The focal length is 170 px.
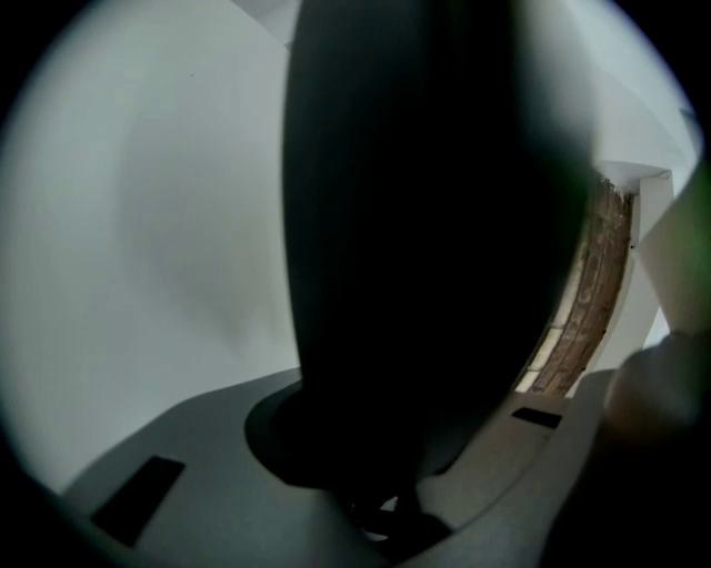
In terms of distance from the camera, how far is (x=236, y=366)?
0.167 meters

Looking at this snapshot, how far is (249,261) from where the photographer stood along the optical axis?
0.172 metres

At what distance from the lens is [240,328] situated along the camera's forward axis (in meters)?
0.172

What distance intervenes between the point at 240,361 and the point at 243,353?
0.010 metres

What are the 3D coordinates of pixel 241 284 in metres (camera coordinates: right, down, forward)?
(-0.129, 0.000, 0.168)

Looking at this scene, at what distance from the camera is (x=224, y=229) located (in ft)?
0.449

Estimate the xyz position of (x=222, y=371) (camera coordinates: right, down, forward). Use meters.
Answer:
(-0.152, 0.098, 0.149)

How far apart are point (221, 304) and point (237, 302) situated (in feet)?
0.063

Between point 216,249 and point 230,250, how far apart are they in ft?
0.053

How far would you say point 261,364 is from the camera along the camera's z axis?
0.202 metres

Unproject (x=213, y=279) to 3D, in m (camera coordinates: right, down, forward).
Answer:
(-0.139, -0.006, 0.135)

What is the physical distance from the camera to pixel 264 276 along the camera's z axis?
0.196 m

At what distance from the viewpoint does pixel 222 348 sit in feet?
0.495

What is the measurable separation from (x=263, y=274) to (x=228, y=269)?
4.8 centimetres

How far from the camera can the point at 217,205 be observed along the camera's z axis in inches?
4.83

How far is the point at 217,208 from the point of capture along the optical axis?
0.405 feet
